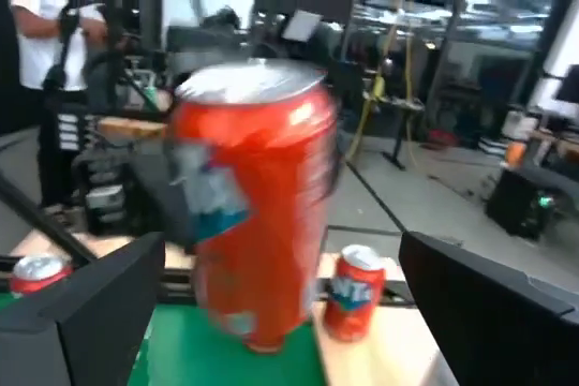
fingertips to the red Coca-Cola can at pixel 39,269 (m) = 0.41
